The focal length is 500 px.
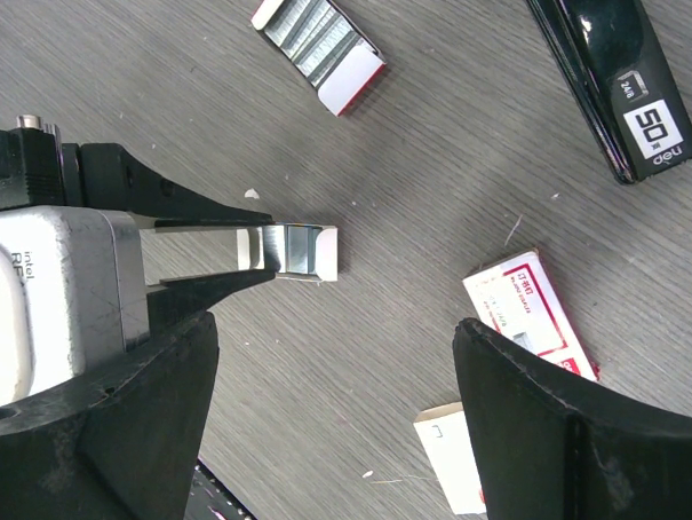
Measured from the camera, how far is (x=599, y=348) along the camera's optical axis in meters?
0.234

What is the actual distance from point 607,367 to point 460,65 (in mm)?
160

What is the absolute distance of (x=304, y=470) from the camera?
1.047ft

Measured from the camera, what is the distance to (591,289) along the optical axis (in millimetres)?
231

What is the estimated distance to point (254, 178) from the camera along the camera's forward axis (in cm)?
29.8

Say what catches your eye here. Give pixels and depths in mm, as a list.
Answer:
- small white card sleeve (448, 456): 257 mm
- red-and-white staple box (529, 313): 229 mm
- tray (297, 250): 276 mm
- stapler (614, 78): 176 mm

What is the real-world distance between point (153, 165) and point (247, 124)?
0.080m

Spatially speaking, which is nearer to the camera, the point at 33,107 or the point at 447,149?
the point at 447,149

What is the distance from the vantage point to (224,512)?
0.355 m

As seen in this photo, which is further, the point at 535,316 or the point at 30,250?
the point at 535,316

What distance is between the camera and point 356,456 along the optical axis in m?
0.301

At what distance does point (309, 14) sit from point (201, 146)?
10.5 cm

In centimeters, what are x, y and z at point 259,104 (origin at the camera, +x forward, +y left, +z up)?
(28.9, 5.1, 9.0)

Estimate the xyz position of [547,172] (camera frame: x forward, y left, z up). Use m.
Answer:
(0.231, -0.094, 0.041)

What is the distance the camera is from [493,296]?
0.235 meters

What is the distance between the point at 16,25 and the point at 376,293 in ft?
1.099

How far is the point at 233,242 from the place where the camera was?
0.312 metres

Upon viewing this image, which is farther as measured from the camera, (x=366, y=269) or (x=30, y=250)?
(x=366, y=269)
